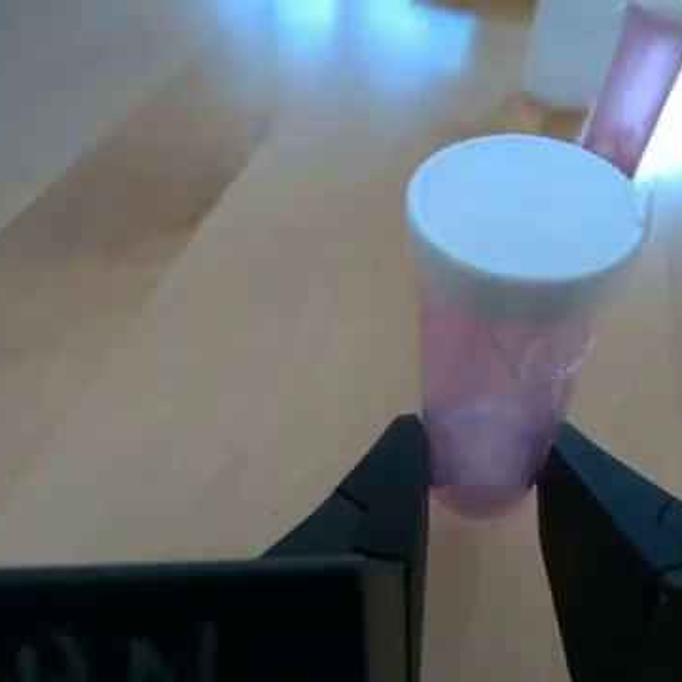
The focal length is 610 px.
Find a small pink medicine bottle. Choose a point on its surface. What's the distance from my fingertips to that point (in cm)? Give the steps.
Where the fingertips would meet: at (491, 453), depth ≈ 11.0 cm
Small pink medicine bottle: at (525, 215), depth ≈ 6.8 cm
Forward = object depth − fingertip depth = 6.8 − 11.0 = -4.2 cm
Right of the fingertips ≈ 0.0 cm
Down from the fingertips ≈ -3.4 cm
Total distance = √(forward² + right² + down²) = √((-4.2)² + 0.0² + (-3.4)²) = 5.4 cm
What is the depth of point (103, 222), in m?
0.173
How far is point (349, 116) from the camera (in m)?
0.227
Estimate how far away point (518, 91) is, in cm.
25.8
